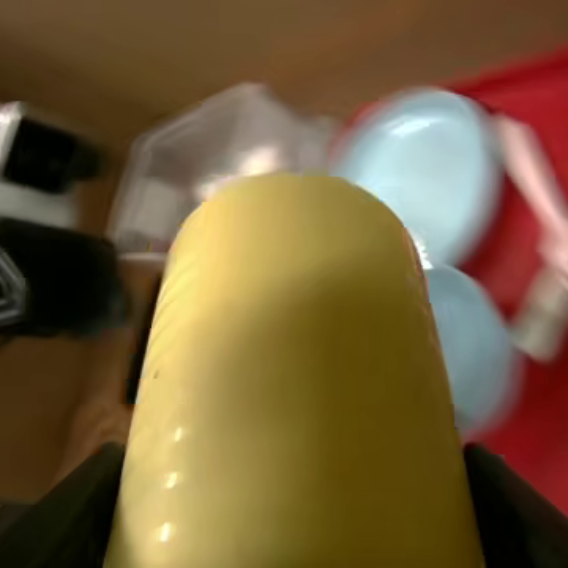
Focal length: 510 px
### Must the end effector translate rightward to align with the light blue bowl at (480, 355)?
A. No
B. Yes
B. Yes

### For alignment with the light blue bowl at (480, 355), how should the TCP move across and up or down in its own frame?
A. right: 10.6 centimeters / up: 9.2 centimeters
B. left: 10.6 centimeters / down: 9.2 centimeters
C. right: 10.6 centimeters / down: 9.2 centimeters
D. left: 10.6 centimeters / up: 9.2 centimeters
C. right: 10.6 centimeters / down: 9.2 centimeters

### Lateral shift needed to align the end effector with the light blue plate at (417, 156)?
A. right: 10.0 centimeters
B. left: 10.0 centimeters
A. right: 10.0 centimeters

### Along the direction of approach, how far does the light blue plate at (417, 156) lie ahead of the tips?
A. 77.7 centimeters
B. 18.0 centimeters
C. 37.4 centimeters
C. 37.4 centimeters

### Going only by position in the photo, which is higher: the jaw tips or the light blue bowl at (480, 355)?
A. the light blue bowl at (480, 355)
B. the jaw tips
A. the light blue bowl at (480, 355)

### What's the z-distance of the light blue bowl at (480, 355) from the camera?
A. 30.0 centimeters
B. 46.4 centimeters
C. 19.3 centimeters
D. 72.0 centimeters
A. 30.0 centimeters

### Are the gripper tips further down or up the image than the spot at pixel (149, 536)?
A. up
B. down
A. up

